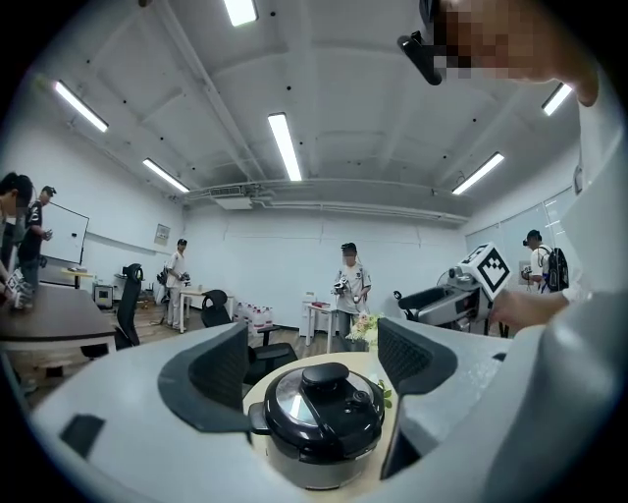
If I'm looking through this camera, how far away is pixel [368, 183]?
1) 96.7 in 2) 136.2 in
2
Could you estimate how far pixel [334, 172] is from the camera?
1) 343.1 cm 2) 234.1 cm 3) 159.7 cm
1
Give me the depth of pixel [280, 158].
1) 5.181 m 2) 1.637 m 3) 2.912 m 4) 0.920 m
3
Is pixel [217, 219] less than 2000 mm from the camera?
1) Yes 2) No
2
